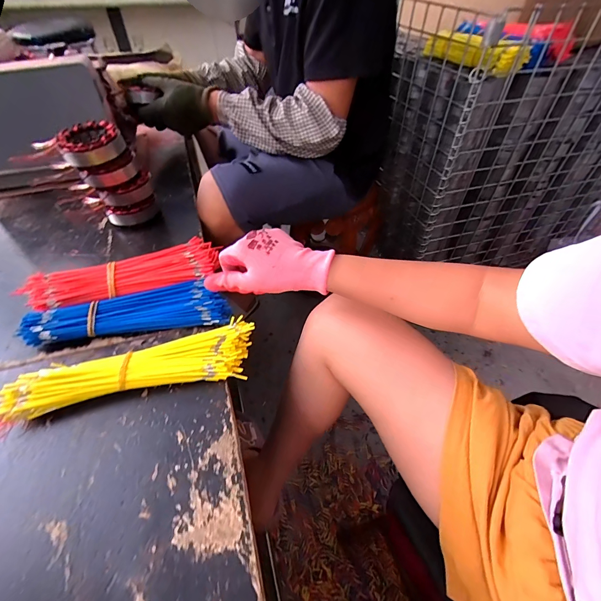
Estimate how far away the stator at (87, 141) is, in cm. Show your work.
Opposite edges: (61, 154), (120, 132)
Real size ≈ 9.8 cm
Apparent size = √((120 − 61)² + (154 − 132)²) = 63 px
Focal length ≈ 320 px
Depth = focal length × real size ÷ apparent size = 320 × 9.8 ÷ 63 = 49.8 cm
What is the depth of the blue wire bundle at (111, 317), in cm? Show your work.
Opposite edges: (19, 326), (228, 300)
Real size ≈ 27.9 cm
Apparent size = √((228 − 19)² + (326 − 300)²) = 211 px
Depth = focal length × real size ÷ apparent size = 320 × 27.9 ÷ 211 = 42.3 cm
